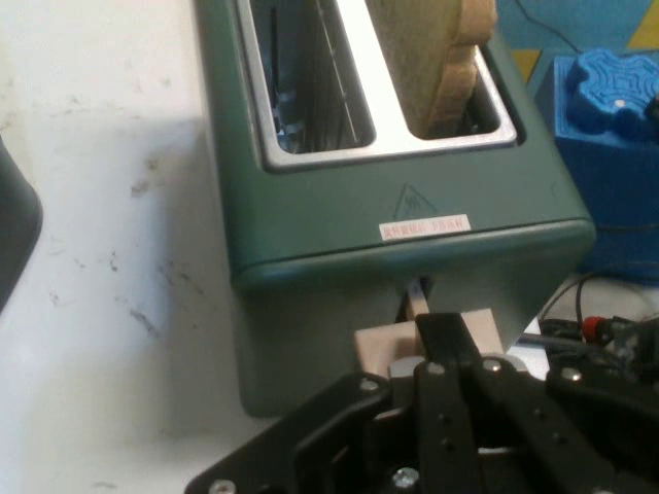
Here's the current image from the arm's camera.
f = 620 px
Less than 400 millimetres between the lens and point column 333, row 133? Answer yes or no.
yes
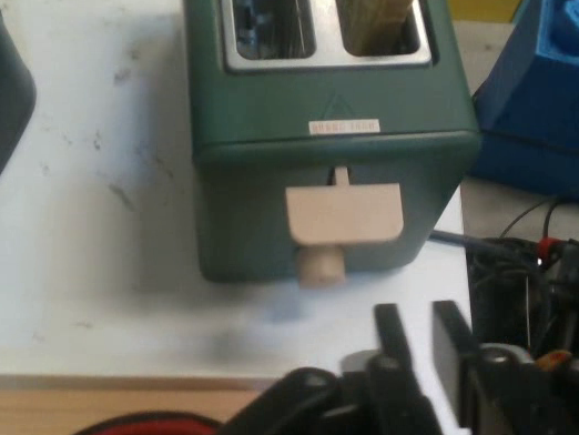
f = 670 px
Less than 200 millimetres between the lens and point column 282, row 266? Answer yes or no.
no
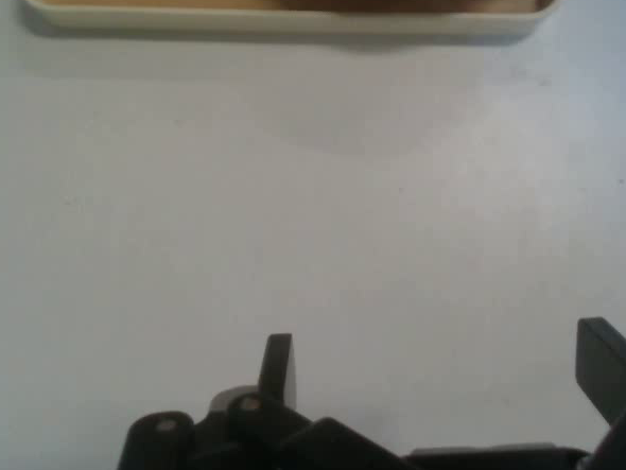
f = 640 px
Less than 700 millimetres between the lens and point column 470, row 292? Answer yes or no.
yes
